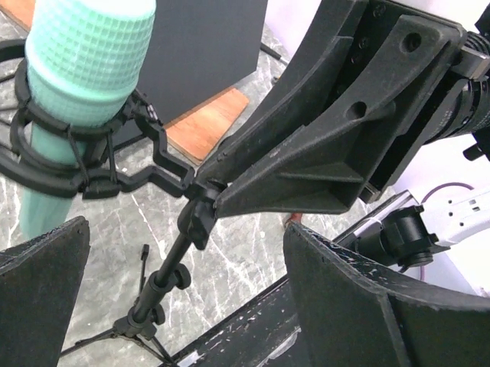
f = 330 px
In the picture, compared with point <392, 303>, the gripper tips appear higher.
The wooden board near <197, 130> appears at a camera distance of 58.0 cm.
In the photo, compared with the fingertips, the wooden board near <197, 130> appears higher.
